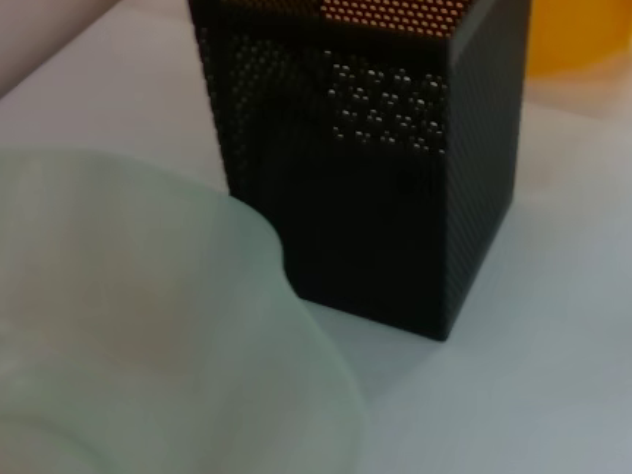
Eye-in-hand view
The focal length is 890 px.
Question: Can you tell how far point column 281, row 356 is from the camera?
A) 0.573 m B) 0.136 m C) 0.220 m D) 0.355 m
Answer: C

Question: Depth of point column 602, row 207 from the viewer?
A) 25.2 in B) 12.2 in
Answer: B

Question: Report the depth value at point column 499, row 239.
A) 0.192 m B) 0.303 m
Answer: B

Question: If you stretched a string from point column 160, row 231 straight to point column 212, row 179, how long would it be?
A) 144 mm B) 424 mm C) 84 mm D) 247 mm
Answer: C

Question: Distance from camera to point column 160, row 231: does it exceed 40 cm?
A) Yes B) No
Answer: B

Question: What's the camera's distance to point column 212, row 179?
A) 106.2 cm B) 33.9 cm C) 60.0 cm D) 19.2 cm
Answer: B

